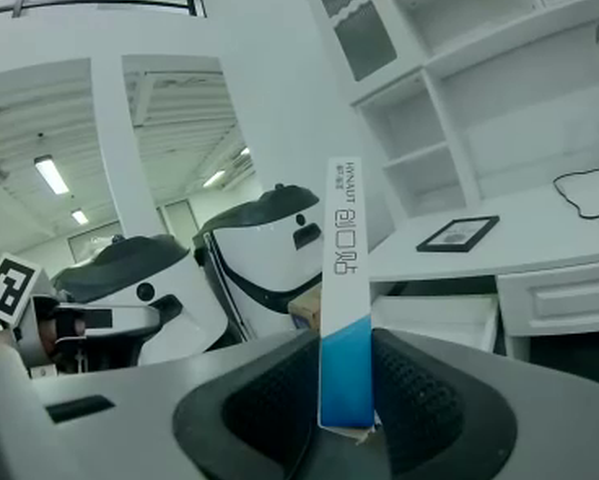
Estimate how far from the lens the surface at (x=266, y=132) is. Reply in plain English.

Seen from the camera, the surface at (x=266, y=132) lies at a depth of 1.570 m.

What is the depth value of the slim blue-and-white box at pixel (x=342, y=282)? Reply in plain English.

The camera sees the slim blue-and-white box at pixel (x=342, y=282) at a depth of 0.117 m.

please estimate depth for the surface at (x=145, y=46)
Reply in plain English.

The distance between the lens and the surface at (x=145, y=46) is 1.364 m.

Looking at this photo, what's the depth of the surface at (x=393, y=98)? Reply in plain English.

The depth of the surface at (x=393, y=98) is 0.773 m.

